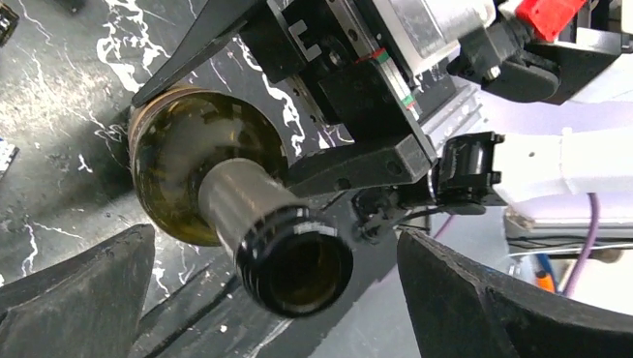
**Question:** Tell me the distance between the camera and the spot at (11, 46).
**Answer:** Roughly 288 millimetres.

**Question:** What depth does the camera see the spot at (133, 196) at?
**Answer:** About 340 millimetres from the camera.

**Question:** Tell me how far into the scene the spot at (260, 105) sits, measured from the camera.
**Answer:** The camera is 443 millimetres from the spot at (260, 105).

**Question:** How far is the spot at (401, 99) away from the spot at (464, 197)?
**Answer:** Close to 321 millimetres.

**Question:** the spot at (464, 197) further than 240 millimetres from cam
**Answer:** yep

